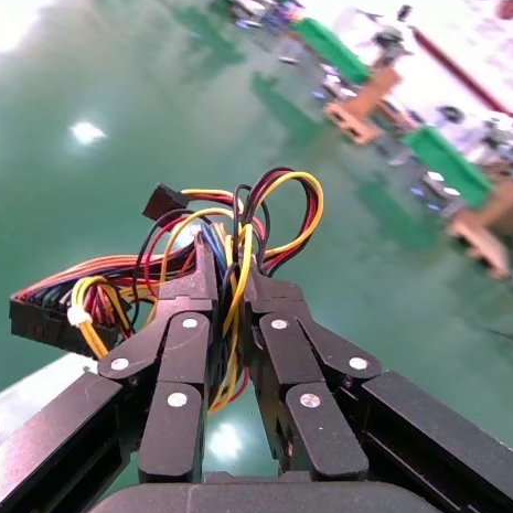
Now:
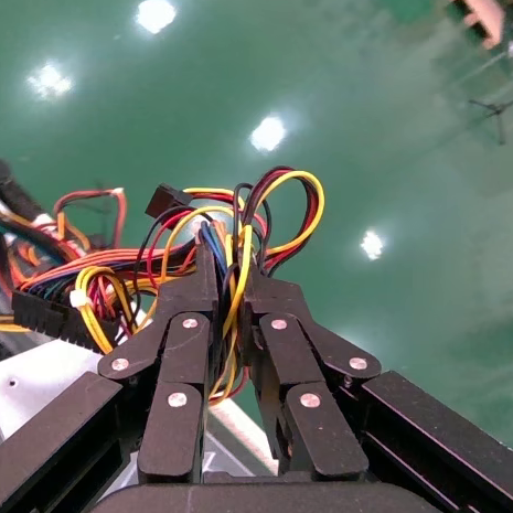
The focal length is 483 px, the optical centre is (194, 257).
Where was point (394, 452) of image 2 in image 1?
on the gripper
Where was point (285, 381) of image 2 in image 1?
on the gripper
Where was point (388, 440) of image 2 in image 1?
on the gripper
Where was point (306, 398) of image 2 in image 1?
on the gripper
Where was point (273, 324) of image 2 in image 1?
on the gripper
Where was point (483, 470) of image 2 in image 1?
on the gripper
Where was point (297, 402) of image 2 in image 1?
on the gripper
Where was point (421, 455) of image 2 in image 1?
on the gripper
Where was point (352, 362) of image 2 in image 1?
on the gripper
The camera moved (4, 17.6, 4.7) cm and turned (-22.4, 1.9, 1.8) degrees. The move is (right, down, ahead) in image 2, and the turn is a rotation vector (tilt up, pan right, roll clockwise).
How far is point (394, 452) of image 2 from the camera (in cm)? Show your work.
In image 1: it moves with the camera, so can't triangulate
Depth ≈ 9.1 cm
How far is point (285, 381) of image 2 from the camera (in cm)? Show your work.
In image 1: it moves with the camera, so can't triangulate
Depth ≈ 9.3 cm
